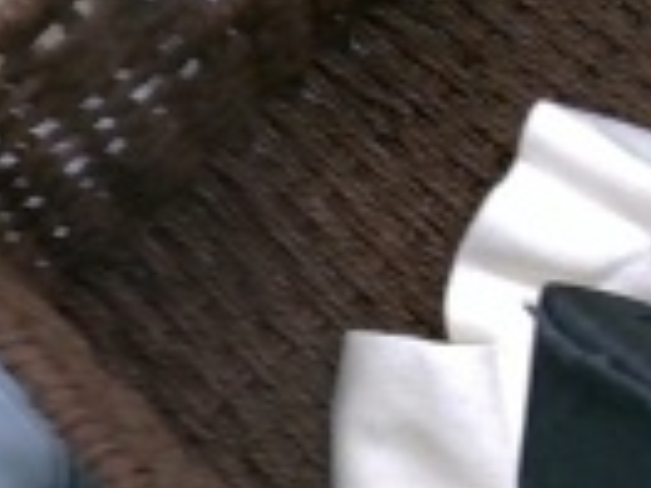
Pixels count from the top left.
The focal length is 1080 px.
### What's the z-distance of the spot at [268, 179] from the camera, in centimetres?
32 centimetres

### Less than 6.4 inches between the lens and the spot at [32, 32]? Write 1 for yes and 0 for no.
0

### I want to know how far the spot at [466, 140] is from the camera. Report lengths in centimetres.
32 centimetres

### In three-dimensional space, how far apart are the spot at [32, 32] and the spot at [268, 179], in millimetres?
114 millimetres

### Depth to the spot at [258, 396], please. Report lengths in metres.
0.30 metres

